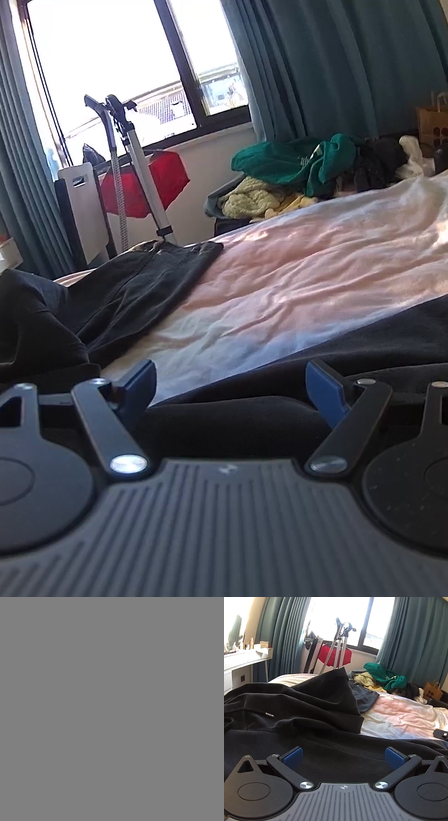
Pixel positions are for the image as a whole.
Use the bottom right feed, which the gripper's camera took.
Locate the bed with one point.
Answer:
(403, 716)

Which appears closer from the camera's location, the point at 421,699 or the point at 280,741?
the point at 280,741

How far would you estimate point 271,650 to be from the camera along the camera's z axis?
153.0 cm

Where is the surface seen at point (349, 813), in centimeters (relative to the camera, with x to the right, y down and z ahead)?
(0.5, 4.2, 3.9)

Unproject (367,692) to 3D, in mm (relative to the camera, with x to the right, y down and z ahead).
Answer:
(169, -89, 666)

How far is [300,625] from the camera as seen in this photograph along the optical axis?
1.463 m

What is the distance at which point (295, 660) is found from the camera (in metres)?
1.674

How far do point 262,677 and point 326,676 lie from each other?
6.063 feet

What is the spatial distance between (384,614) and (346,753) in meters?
2.099

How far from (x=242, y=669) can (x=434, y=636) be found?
2975mm

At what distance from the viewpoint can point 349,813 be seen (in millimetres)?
39

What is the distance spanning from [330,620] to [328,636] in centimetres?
26.7

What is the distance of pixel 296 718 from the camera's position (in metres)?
0.269

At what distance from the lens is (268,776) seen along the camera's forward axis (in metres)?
0.061

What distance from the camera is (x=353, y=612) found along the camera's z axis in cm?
155.2

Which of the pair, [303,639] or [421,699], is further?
[303,639]

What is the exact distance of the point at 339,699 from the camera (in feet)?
1.164

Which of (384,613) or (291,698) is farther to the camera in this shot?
(384,613)
